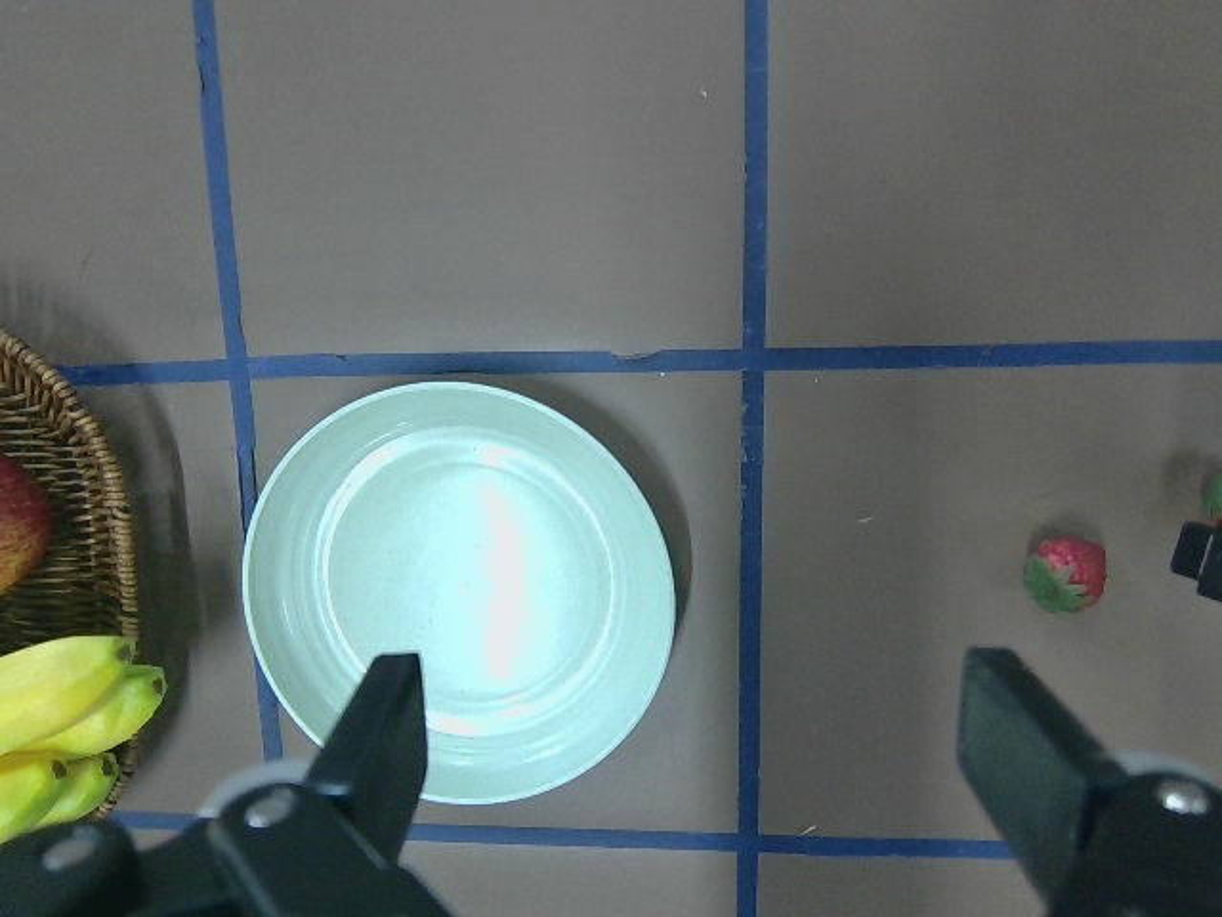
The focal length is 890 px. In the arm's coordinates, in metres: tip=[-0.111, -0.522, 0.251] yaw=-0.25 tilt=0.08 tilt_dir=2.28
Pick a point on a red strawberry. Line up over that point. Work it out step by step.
Red strawberry: at (1066, 568)
Where the gripper would land: (701, 452)
Gap right in the image ≈ 0.153 m
Gap up in the image ≈ -0.046 m
Image right, in the arm's axes = (cos(yaw), sin(yaw)) = (cos(-0.25), sin(-0.25)) = (0.969, -0.247)
Image up, in the arm's axes = (-sin(yaw), cos(yaw)) = (0.247, 0.969)
Move = gap right × image right + gap up × image up = 0.153 × (0.969, -0.247) + (-0.046) × (0.247, 0.969) = (0.137, -0.082) m
New position = tip + move = (-0.111, -0.522) + (0.137, -0.082) = (0.026, -0.604) m
Distance to move = √(0.137² + (-0.082)²) = 0.160 m
Already lined up (within 0.02 m)? 0.160 ≥ 0.02, so no
